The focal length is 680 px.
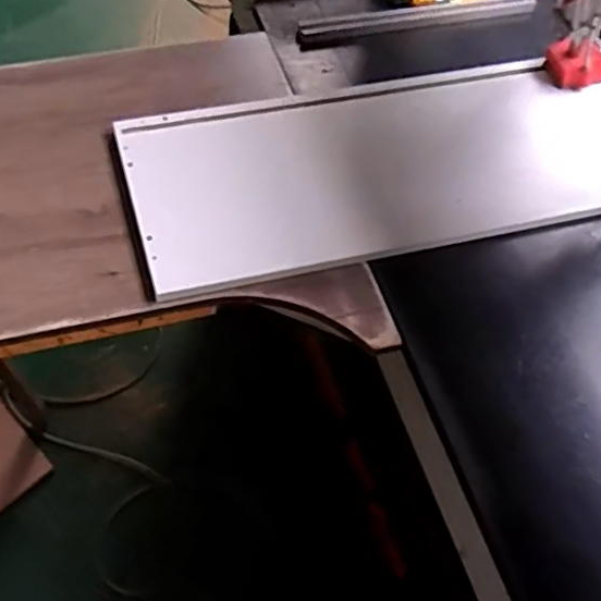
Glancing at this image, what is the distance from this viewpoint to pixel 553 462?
0.799 metres

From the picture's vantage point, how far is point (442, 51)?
120.4 cm

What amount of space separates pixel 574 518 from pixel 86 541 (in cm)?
105.0

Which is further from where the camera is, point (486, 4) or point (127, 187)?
point (486, 4)

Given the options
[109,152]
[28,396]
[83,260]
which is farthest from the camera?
[28,396]

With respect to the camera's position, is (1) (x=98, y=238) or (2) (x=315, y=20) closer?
(1) (x=98, y=238)

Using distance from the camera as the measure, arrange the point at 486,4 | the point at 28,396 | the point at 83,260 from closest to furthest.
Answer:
the point at 83,260, the point at 486,4, the point at 28,396

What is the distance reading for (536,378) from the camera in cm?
85.2

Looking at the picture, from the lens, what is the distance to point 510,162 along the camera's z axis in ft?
3.363

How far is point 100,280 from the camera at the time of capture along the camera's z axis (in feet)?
2.716

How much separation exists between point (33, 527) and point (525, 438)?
43.37 inches

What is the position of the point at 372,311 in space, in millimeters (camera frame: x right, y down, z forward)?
(89, 15, 869)

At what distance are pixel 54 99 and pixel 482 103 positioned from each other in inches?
25.26

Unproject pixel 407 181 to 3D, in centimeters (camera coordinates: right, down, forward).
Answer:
(14.9, -16.8, 98.9)

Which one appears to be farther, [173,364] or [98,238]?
[173,364]

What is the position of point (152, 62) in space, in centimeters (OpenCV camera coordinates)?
(-22.6, -36.2, 103.0)

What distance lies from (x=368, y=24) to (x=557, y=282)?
21.65 inches

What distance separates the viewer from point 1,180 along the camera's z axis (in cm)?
89.6

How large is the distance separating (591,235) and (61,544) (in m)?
1.193

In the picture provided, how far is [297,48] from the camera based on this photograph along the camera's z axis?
44.67 inches

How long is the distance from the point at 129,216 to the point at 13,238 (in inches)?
5.96

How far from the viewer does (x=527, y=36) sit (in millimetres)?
1224

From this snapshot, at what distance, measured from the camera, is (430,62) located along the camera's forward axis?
1.192 metres
